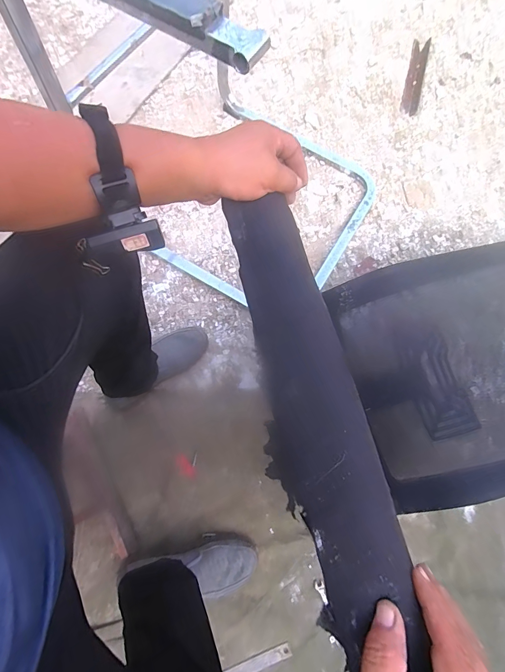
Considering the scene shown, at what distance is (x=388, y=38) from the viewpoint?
3.779 ft

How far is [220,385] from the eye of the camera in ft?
2.59

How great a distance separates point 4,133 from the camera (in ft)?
0.79

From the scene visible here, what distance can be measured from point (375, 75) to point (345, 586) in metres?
1.37

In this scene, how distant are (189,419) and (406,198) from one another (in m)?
0.84

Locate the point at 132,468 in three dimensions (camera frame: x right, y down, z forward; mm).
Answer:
(-249, 276, 707)

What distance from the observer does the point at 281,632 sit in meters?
0.64

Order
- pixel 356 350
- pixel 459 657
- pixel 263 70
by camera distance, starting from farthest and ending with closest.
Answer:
pixel 263 70 → pixel 356 350 → pixel 459 657

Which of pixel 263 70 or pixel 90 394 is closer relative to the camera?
pixel 90 394

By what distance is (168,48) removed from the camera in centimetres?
104.9

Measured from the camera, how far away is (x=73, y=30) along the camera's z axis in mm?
1131

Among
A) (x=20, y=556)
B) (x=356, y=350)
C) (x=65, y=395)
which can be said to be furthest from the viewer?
(x=356, y=350)

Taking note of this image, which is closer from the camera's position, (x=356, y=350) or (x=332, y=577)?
(x=332, y=577)

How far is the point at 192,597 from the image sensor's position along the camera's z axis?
0.52 m

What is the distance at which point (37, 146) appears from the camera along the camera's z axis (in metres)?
0.26

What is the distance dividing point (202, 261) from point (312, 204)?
0.35 m

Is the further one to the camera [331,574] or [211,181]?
[211,181]

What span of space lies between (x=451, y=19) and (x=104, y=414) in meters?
1.65

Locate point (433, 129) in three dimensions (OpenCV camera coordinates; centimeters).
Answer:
(55.0, -62.9, 103.7)

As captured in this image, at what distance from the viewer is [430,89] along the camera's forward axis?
3.542 feet

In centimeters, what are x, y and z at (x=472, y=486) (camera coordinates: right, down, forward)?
(37.8, 26.0, 58.6)

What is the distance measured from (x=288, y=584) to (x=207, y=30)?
85.8 centimetres

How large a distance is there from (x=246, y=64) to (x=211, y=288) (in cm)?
57.0
